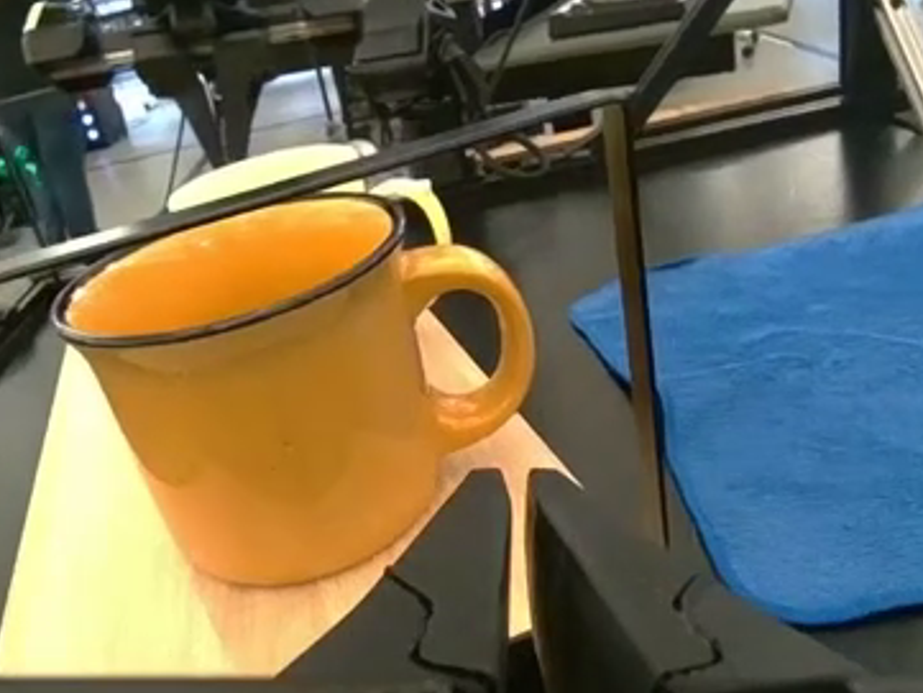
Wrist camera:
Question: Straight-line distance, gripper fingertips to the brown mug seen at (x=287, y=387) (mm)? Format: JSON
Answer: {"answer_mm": 126}

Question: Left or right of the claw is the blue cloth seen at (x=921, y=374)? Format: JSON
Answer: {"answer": "right"}

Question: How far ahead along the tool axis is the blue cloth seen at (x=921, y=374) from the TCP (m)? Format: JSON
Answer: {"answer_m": 0.236}

